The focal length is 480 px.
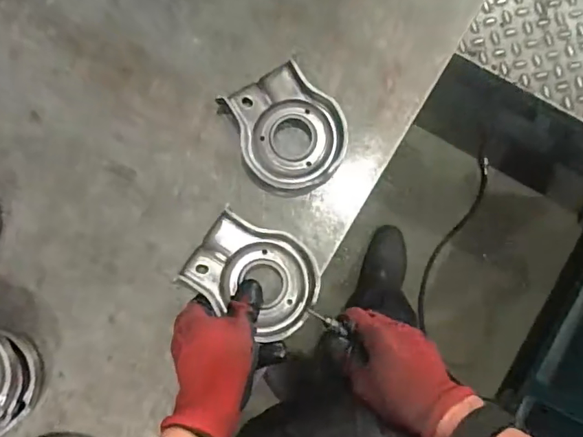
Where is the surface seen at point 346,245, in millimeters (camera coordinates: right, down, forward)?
(140, 70, 1238)

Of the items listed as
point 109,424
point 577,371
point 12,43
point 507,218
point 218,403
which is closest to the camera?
point 218,403

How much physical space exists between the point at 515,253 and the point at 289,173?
0.906 meters

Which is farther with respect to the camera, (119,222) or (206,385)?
(119,222)

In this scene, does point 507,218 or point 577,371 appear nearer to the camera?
point 577,371

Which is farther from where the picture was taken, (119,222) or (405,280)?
(405,280)

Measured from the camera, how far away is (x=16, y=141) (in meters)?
0.521

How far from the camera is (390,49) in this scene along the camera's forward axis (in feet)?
1.649

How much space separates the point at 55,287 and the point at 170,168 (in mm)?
170

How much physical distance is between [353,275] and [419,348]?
809mm

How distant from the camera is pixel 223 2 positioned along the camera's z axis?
0.529 m

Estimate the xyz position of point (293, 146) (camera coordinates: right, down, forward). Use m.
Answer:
(0.002, -0.073, 0.483)

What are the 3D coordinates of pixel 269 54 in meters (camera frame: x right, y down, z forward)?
(-0.024, -0.176, 0.520)

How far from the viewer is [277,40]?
1.716 ft

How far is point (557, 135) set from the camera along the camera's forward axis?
1165 millimetres

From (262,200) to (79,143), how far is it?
0.209 meters

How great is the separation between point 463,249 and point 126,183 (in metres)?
0.944

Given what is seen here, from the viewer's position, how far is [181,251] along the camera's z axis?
1.591 feet

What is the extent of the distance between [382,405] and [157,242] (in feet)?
0.869

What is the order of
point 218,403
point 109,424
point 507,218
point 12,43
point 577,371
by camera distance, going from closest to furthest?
1. point 218,403
2. point 109,424
3. point 12,43
4. point 577,371
5. point 507,218

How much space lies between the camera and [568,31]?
95.6 cm

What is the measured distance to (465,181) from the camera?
1.214 m

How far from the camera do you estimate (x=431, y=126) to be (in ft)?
4.072
